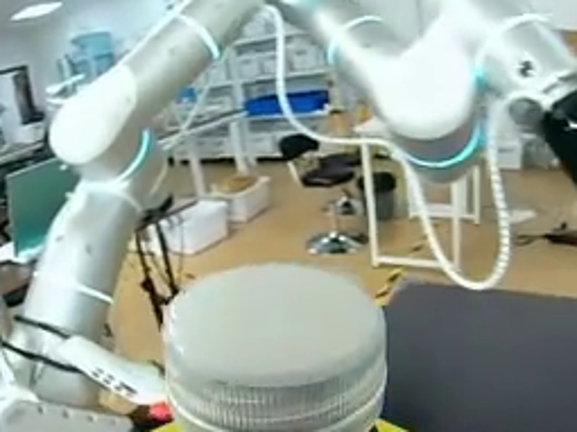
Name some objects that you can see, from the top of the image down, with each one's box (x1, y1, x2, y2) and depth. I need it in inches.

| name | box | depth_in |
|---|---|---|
| blue storage bin | [244, 90, 330, 115] | 167.0 |
| black office chair | [278, 133, 364, 256] | 119.6 |
| green monitor | [7, 161, 79, 260] | 41.1 |
| white storage box | [210, 176, 269, 224] | 127.6 |
| white storage box | [145, 199, 229, 256] | 115.5 |

